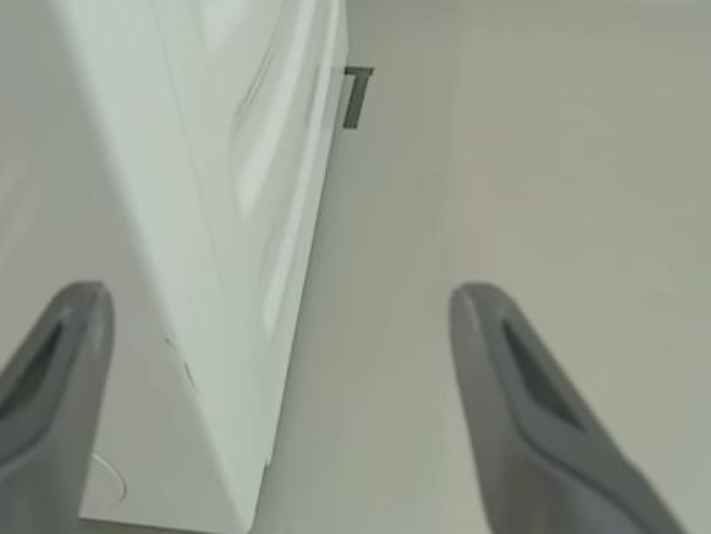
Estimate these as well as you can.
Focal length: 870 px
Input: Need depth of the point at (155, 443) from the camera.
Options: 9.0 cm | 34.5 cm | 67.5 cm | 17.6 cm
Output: 34.5 cm
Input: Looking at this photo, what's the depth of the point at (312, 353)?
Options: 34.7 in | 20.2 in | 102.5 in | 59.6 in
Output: 20.2 in
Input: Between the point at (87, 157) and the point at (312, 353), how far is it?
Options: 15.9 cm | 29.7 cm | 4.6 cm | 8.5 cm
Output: 29.7 cm
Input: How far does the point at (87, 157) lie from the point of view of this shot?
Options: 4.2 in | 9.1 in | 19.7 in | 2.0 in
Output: 9.1 in
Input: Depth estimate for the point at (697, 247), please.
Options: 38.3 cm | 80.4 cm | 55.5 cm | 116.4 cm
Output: 55.5 cm
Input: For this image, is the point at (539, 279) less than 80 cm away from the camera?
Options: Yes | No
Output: Yes
